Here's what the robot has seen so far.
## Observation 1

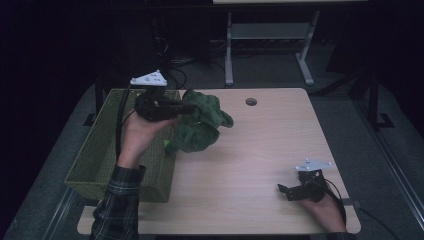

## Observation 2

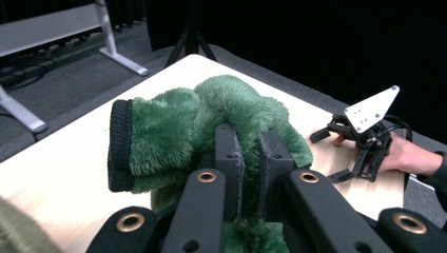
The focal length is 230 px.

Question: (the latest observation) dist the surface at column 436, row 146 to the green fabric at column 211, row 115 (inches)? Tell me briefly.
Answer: Close to 75.0 in.

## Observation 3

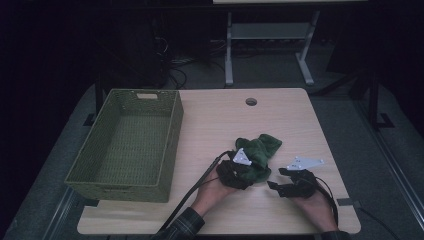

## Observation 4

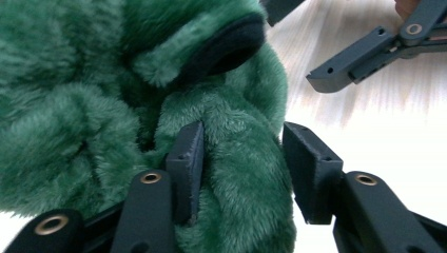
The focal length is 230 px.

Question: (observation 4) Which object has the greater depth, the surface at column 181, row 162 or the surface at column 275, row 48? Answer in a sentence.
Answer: The farther one is the surface at column 275, row 48.

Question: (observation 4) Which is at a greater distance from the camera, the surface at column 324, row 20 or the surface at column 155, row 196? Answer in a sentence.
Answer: The surface at column 324, row 20 is further away.

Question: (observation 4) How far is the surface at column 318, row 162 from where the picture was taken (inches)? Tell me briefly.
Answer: Roughly 2.7 in from the viewpoint.

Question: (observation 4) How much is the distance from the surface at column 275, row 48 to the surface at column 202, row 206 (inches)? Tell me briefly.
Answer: About 5.4 in, straight-line.

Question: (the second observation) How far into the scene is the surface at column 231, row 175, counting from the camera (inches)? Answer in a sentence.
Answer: I'd say 3.1 in.

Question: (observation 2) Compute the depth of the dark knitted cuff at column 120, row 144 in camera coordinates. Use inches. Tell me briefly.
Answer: Roughly 4.1 in.

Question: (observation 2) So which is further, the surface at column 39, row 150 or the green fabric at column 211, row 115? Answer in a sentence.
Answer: That would be the surface at column 39, row 150.

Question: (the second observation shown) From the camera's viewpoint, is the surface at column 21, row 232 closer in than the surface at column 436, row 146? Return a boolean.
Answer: true

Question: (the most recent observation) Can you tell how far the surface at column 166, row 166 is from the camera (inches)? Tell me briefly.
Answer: Approximately 2.7 in.

